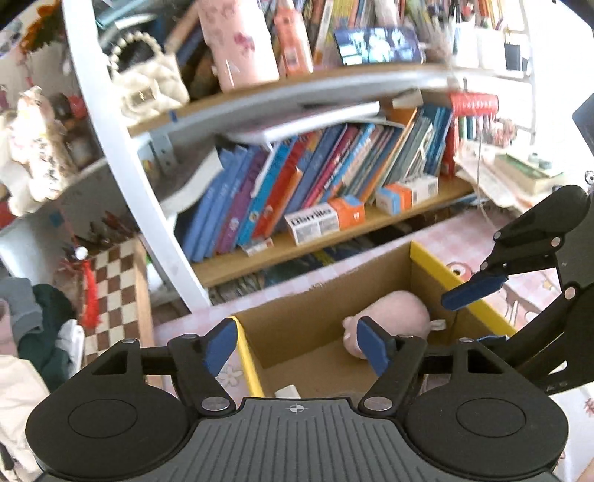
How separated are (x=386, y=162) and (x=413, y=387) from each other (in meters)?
0.528

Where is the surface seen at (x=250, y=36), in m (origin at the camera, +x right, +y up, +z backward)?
(-0.063, 0.285, -0.273)

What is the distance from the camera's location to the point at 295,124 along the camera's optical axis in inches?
13.27

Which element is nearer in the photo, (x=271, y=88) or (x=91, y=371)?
(x=91, y=371)

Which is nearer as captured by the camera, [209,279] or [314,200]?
[209,279]

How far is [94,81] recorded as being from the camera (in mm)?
235

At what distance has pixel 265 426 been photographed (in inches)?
1.94

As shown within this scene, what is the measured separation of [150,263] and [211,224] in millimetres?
145

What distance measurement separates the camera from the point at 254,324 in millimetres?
304

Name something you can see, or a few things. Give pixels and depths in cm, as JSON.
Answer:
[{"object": "charger", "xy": [287, 391], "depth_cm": 29.6}]

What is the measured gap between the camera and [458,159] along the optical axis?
1.774 ft

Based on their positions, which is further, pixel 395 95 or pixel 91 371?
pixel 395 95

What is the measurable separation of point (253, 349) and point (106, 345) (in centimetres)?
24.4

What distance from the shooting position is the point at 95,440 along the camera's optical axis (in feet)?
0.119

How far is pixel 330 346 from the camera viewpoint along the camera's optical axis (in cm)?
36.6

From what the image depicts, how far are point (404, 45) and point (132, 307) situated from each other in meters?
0.623

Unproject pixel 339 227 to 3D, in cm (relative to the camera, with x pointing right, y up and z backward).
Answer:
(7.7, 5.4, -51.3)

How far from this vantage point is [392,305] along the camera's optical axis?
31.0 centimetres
